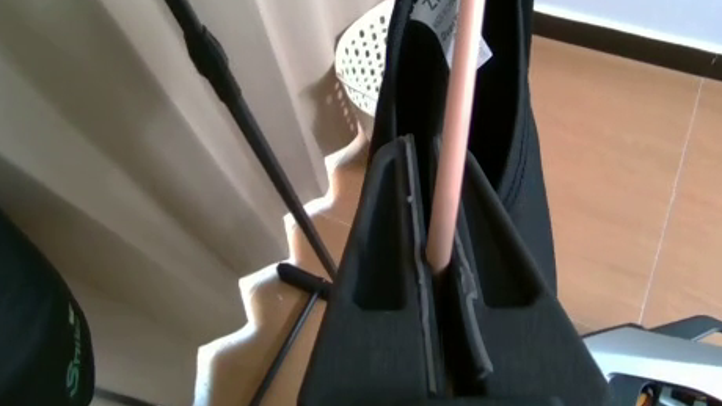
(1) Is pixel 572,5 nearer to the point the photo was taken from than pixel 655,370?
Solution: no
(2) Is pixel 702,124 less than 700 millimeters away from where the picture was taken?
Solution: no
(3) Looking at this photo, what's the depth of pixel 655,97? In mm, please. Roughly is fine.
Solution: 1333
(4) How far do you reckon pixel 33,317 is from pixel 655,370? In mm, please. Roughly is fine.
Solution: 873
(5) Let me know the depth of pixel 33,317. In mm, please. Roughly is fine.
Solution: 479
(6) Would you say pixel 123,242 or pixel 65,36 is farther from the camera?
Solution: pixel 123,242
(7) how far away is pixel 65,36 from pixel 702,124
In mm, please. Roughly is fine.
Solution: 1387
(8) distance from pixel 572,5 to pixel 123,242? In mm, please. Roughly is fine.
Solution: 1351
